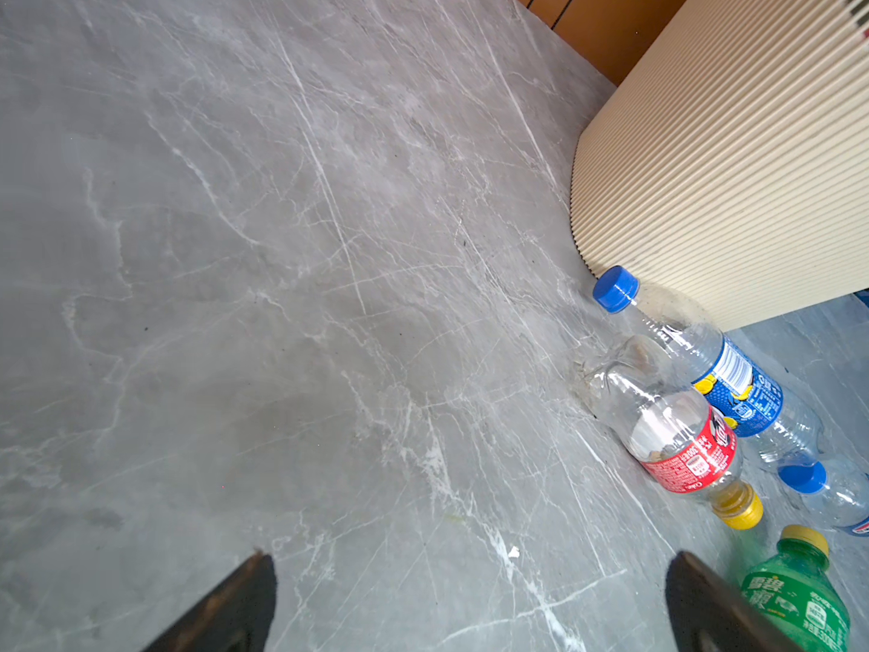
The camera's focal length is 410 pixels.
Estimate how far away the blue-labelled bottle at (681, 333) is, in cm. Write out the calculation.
Real size ≈ 21.4 cm
Edge pixels: (612, 267), (805, 452)
Size in pixels = √((805 − 612)² + (452 − 267)²) = 267 px
Depth = focal length × real size ÷ size in pixels = 410 × 21.4 ÷ 267 = 32.9 cm
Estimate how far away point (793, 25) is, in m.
0.212
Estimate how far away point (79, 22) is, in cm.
21.3
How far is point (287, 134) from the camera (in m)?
0.252
